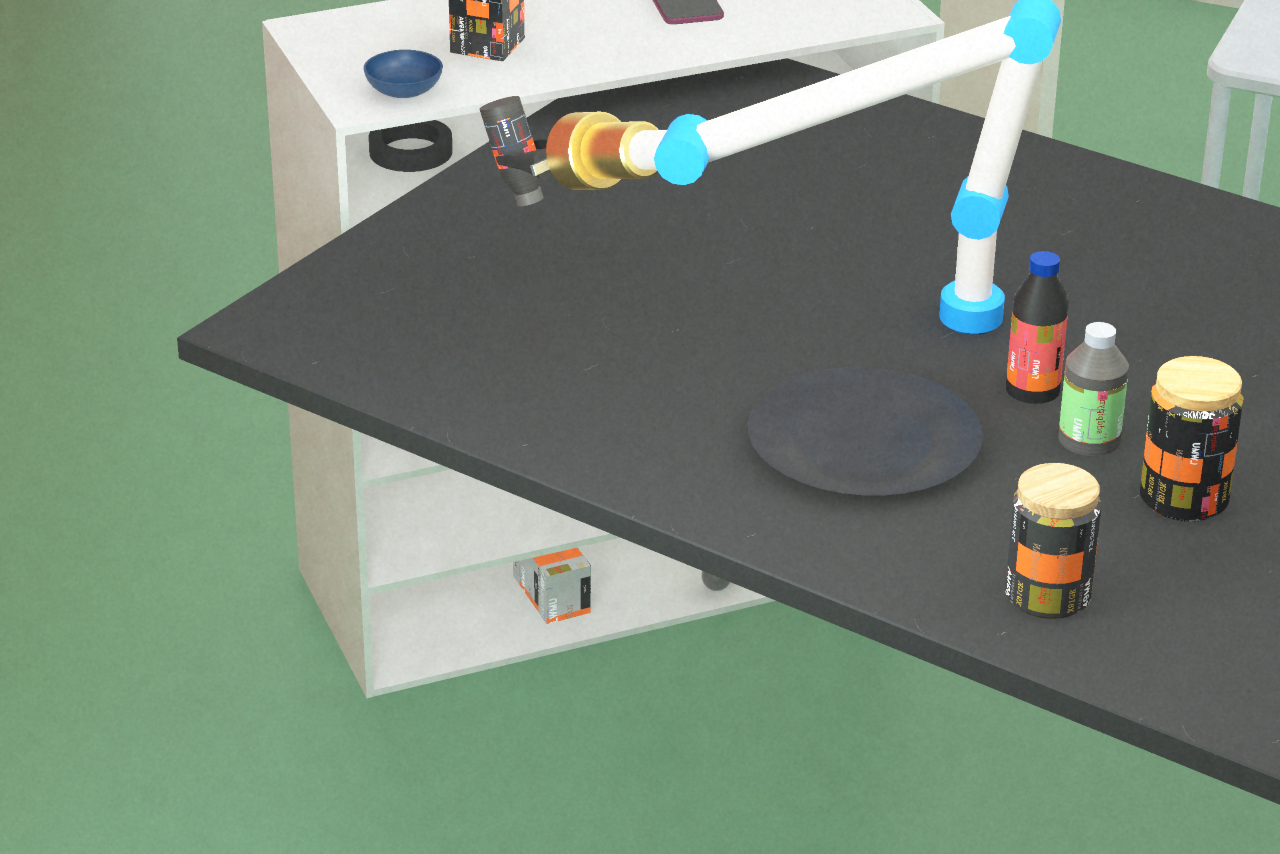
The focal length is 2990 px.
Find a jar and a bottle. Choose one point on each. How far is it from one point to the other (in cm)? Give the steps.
Jar: pixel (1191, 438), depth: about 286.2 cm
Bottle: pixel (1038, 333), depth: about 305.2 cm
Difference in the image plane: about 16.1 cm
Depth difference = 305.2 - 286.2 = 19.0 cm
Total distance = sqrt(difference in the image plane^2 + depth difference^2) = sqrt(16.1^2 + 19.0^2) = 24.9 cm
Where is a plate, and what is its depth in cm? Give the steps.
Position in the image: (865, 431)
Opposite edges: (748, 431), (981, 431)
Span in the image = 981 - 748 = 233 px
Physical span: about 23.6 cm
Distance from the camera = focal length * physical span / span in the image = 2990 * 23.6 / 233 = 302.8 cm
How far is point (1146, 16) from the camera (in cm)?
576.8
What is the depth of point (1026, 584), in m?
2.769
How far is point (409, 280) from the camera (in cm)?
330.2
